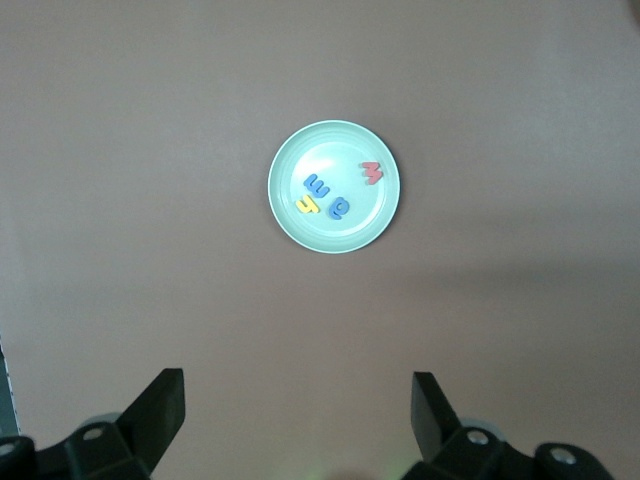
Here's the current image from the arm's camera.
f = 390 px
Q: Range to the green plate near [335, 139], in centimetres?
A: Relative to the camera, the green plate near [335, 139] sits at a depth of 58.5 centimetres.
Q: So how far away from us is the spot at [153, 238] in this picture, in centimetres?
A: From the lens, the spot at [153, 238] is about 65.9 centimetres away.
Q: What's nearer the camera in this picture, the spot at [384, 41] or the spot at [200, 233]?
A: Between the spot at [384, 41] and the spot at [200, 233], the one more in the foreground is the spot at [384, 41].
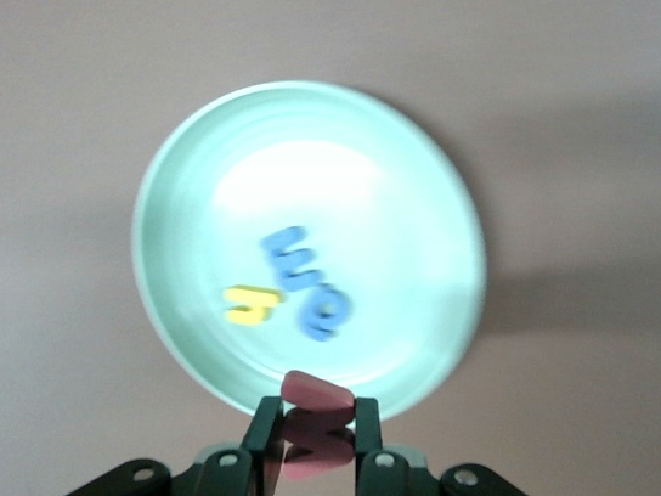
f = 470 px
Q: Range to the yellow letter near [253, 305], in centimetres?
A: Relative to the camera, the yellow letter near [253, 305] sits at a depth of 28.9 centimetres.
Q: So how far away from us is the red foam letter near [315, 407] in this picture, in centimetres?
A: From the lens, the red foam letter near [315, 407] is about 14.5 centimetres away.
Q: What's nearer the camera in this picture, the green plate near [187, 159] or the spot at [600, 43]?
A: Between the green plate near [187, 159] and the spot at [600, 43], the one more in the foreground is the spot at [600, 43].
